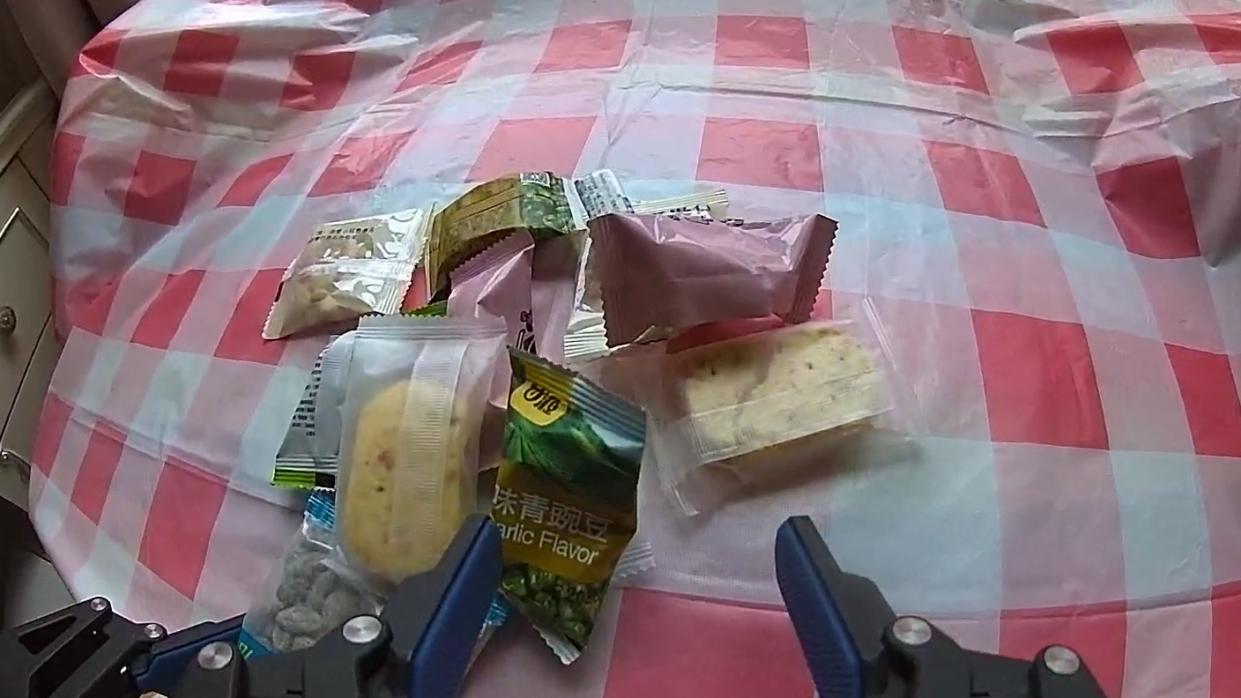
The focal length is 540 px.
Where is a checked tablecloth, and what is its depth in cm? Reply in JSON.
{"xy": [807, 127], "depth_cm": 23.8}
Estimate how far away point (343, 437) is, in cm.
14.1
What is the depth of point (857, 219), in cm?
20.4
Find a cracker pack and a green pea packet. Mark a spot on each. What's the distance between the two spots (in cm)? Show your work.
Cracker pack: pixel (780, 392), depth ≈ 15.3 cm
Green pea packet: pixel (566, 507), depth ≈ 12.6 cm
Offset across the image ≈ 6.4 cm
Depth offset = 15.3 - 12.6 = 2.7 cm
Total distance = √(offset across the image² + depth offset²) = √(6.4² + 2.7²) = 6.9 cm
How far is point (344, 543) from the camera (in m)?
0.130
